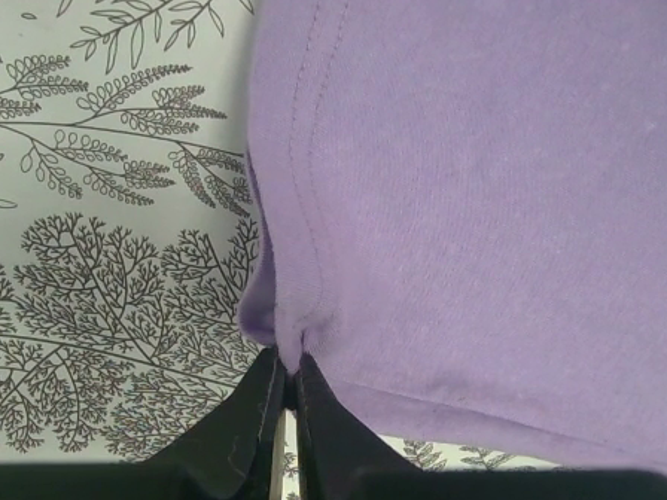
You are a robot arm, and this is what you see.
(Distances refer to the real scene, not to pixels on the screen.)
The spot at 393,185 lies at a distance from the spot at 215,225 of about forty-eight millimetres.
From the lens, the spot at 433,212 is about one hundred sixty millimetres away.
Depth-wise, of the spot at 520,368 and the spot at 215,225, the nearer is the spot at 215,225.
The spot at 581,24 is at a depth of one hundred forty-nine millimetres.
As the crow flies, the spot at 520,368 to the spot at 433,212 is fifty-nine millimetres.
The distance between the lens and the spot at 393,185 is one hundred fifty-six millimetres.
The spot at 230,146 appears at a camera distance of one hundred forty-nine millimetres.
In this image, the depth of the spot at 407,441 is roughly one hundred eighty-nine millimetres.
